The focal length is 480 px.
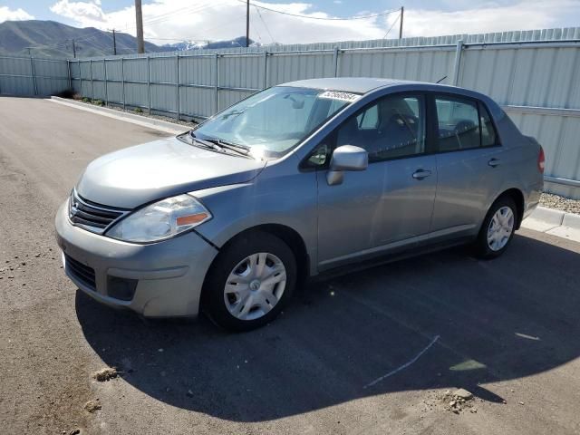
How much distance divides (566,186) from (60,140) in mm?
11471

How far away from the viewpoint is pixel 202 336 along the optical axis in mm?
3385

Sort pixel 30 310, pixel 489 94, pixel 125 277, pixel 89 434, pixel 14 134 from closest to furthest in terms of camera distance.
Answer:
pixel 89 434 → pixel 125 277 → pixel 30 310 → pixel 489 94 → pixel 14 134

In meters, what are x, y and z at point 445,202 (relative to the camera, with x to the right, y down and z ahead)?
(1.44, -0.14, 4.47)

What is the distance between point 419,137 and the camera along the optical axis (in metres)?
4.28

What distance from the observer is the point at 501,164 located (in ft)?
16.1

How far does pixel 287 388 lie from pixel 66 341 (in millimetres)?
1528

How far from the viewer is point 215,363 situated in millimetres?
3078

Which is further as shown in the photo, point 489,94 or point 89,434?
point 489,94

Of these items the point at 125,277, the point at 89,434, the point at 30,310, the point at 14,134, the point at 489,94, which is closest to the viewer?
the point at 89,434

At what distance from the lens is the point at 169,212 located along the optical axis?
119 inches

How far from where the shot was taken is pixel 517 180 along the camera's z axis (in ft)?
16.7

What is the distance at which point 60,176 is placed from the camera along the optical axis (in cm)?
809

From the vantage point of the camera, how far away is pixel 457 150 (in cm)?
456

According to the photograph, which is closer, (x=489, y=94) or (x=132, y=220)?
(x=132, y=220)

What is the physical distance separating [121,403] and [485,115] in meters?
4.26

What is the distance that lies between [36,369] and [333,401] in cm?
179

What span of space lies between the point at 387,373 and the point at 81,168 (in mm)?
7516

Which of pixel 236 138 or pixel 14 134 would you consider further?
pixel 14 134

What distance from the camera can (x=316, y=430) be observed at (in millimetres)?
2557

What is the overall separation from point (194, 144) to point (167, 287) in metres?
1.51

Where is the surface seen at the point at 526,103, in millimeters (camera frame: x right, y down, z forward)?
(4056, -1946, 8289)

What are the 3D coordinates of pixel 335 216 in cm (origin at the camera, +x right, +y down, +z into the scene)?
(35, -1, 369)
